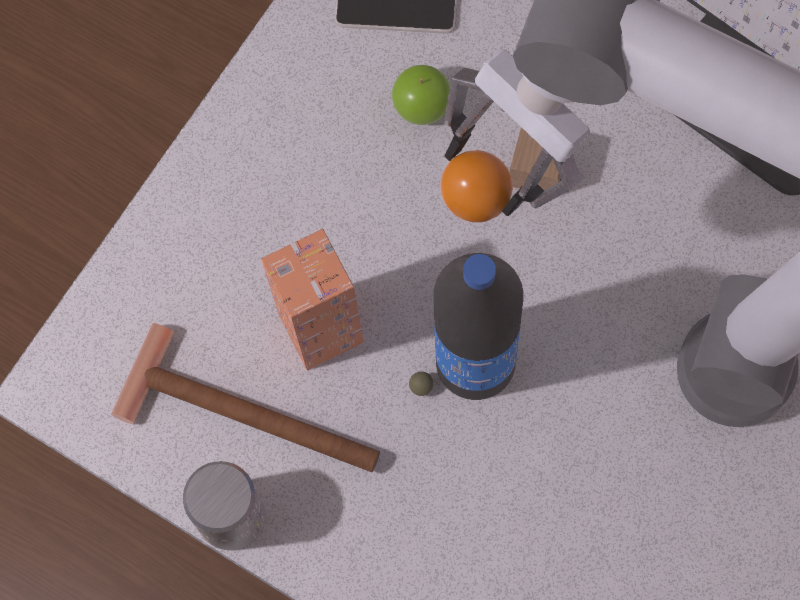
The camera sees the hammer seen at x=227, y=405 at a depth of 1.89 metres.
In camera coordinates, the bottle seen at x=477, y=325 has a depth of 1.68 metres.
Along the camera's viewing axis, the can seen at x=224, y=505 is 1.77 metres out.
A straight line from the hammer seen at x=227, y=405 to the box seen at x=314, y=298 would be 0.21 metres long.
